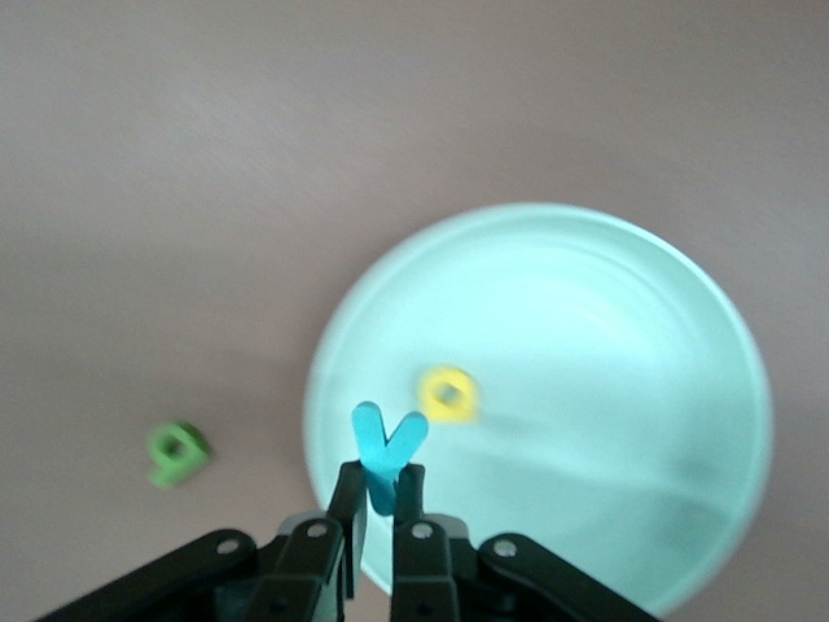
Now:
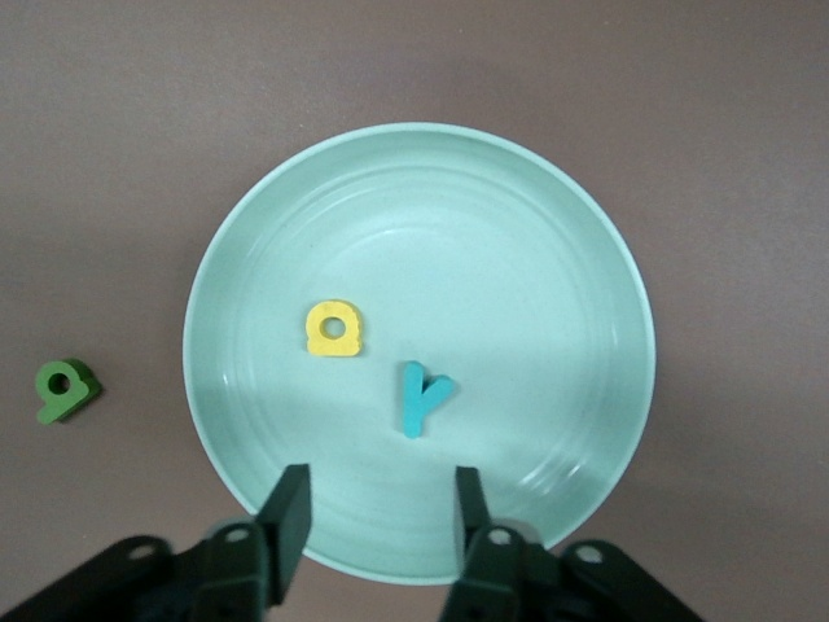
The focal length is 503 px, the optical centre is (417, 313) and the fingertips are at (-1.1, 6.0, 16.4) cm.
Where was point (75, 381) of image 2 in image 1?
[190, 446]
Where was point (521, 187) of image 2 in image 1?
[628, 259]
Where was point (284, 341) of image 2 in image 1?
[401, 408]
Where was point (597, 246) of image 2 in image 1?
[705, 317]
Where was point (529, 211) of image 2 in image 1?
[638, 284]
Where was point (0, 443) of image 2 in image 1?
[112, 505]
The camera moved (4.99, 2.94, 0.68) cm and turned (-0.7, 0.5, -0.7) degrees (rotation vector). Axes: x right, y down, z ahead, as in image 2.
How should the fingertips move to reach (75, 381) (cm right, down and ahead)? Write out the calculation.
Same point in image 1: (190, 446)
Lens distortion: small
Without the rotation = (190, 446) rotated by (0.7, -0.5, 0.7) degrees = (184, 437)
Disparity in x = 184 − 75 = 109 px
Pixels from centre = 184 − 417 = -233 px
Depth = (focal length × move right − pixels from centre × move ahead) ÷ disparity = (503 × 4.99 − (-233) × 0.68) ÷ 109 = (2509.97 − (-158.44)) ÷ 109 = 2668.41 ÷ 109 = 24.5 cm
Right of the camera ≈ -16.9 cm
Down from the camera ≈ 3.4 cm
Offset = (right, down, depth) − fingertips = (-16.9, 3.4, 24.5) − (-1.1, 6.0, 16.4) = (-15.8, -2.6, 8.1) cm
Would the fingertips close on that exact spot? no
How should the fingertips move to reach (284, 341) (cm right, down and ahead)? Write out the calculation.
Same point in image 1: (401, 408)
Lens distortion: small
Without the rotation = (401, 408) rotated by (0.7, -0.5, 0.7) degrees = (396, 401)
Disparity in x = 396 − 284 = 112 px
Pixels from centre = 396 − 417 = -21 px
Depth = (focal length × move right − pixels from centre × move ahead) ÷ disparity = (503 × 4.99 − (-21) × 0.68) ÷ 112 = (2509.97 − (-14.28)) ÷ 112 = 2524.25 ÷ 112 = 22.5 cm
Right of the camera = (x − centre x) × depth ÷ focal length = (284 − 417) × 22.5 ÷ 503 = -5.9 cm
Down from the camera = (y − centre y) × depth ÷ focal length = (341 − 313) × 22.5 ÷ 503 = 1.3 cm
Offset = (right, down, depth) − fingertips = (-5.9, 1.3, 22.5) − (-1.1, 6.0, 16.4) = (-4.8, -4.7, 6.1) cm
Would the fingertips close on that exact spot? no
